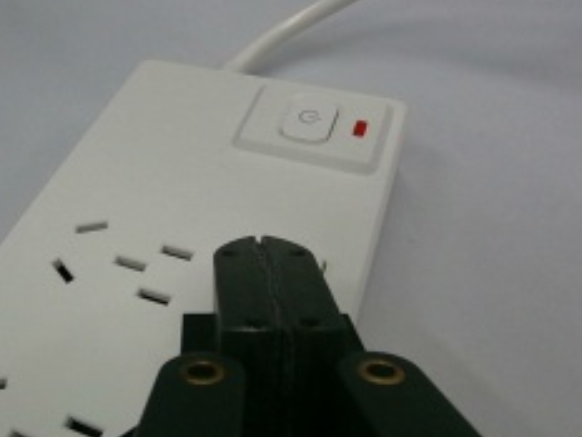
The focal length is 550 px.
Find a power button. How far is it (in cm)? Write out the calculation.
Location: (312, 116)
Edges: (286, 109), (331, 126)
Size in the image = √((331 − 286)² + (126 − 109)²) = 48 px
True size ≈ 1.3 cm
Distance from the camera = focal length × true size ÷ size in the image = 550 × 1.3 ÷ 48 = 14.9 cm
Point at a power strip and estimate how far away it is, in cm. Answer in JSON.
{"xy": [219, 156], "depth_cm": 14.5}
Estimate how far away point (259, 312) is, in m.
0.08
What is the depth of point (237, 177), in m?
0.14
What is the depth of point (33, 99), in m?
0.21
